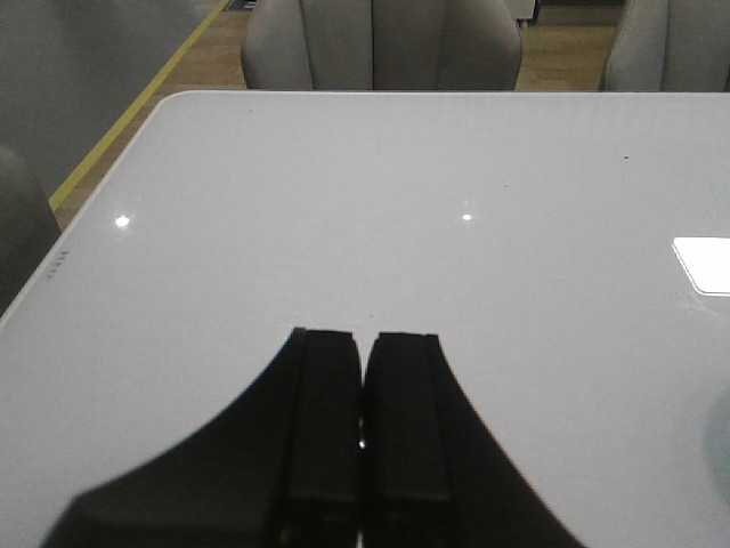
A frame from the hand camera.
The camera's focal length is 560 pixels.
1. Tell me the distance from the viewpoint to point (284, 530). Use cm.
~7.1 cm.
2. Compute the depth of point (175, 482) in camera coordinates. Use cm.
~6.7 cm.
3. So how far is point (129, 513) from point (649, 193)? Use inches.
~25.8 in.
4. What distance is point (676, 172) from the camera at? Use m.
~0.649 m.
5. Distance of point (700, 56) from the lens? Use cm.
~93.3 cm.
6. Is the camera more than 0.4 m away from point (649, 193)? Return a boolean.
True
